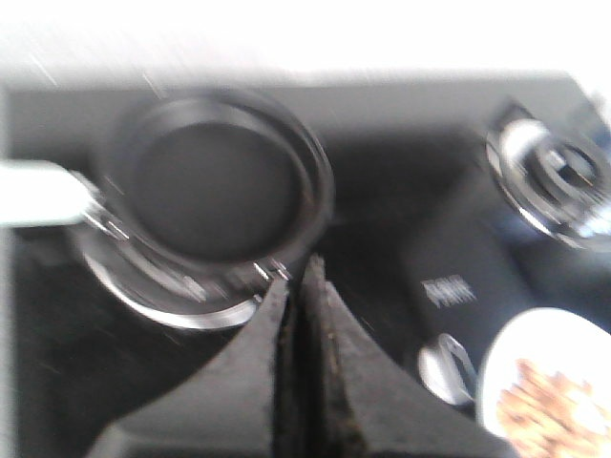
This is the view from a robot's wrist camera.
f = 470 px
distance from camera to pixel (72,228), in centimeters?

38.4 centimeters.

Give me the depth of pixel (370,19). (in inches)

24.9 inches.

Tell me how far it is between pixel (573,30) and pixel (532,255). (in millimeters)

489 millimeters.

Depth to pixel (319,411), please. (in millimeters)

76 millimeters.

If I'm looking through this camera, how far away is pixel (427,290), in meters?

0.433 meters.

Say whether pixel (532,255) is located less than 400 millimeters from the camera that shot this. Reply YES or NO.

NO.

